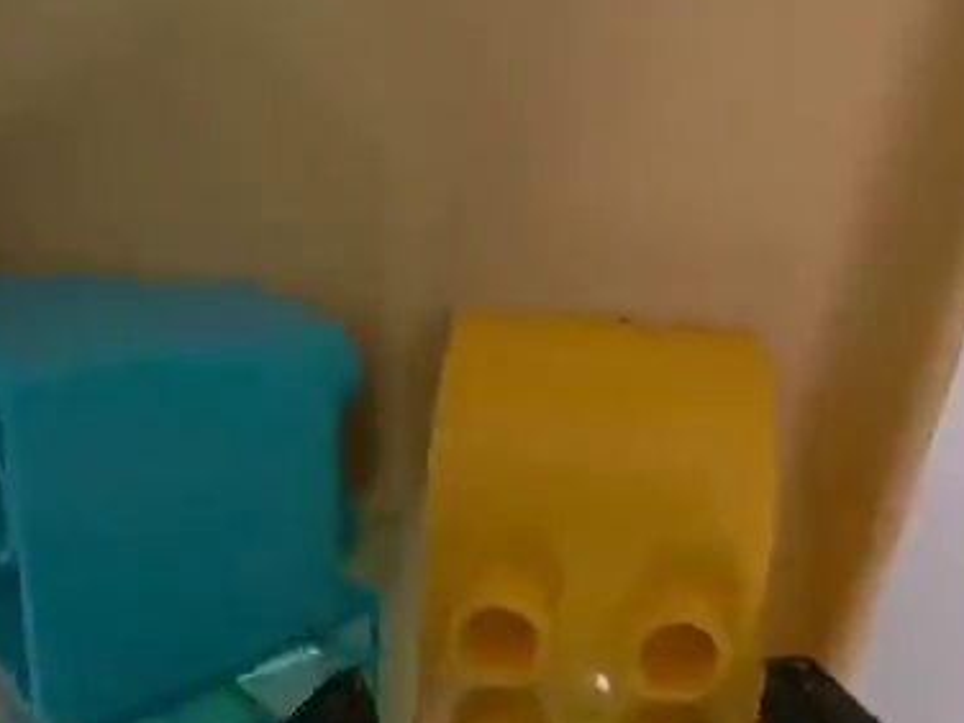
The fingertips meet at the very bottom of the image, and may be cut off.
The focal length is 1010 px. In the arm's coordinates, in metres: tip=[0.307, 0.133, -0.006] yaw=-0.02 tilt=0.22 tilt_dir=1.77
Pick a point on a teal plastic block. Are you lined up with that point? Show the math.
Teal plastic block: at (180, 478)
Where the gripper would land: (576, 711)
Error right in the image: about -0.034 m
Error up in the image: about 0.025 m
Image right, in the arm's axes = (cos(yaw), sin(yaw)) = (cos(-0.02), sin(-0.02)) = (1.000, -0.020)
Image up, in the arm's axes = (-sin(yaw), cos(yaw)) = (0.020, 1.000)
Move = error right * image right + error up * image up = -0.034 * (1.000, -0.020) + 0.025 * (0.020, 1.000) = (-0.034, 0.026) m
New position = tip + move = (0.307, 0.133) + (-0.034, 0.026) = (0.273, 0.159) m
Length of the move = sqrt((-0.034)^2 + 0.026^2) = 0.043 m
Lined up (within 0.02 m)? 0.043 >= 0.02, so no
